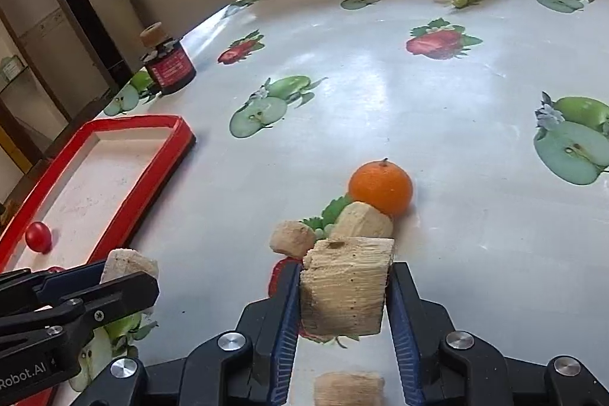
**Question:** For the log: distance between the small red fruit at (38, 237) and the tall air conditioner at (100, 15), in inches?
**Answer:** 69.8 in

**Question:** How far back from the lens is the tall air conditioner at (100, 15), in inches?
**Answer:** 57.3 in

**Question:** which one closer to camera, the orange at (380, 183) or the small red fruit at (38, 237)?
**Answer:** the orange

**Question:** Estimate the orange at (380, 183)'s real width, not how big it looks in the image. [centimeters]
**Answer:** 3.5 cm

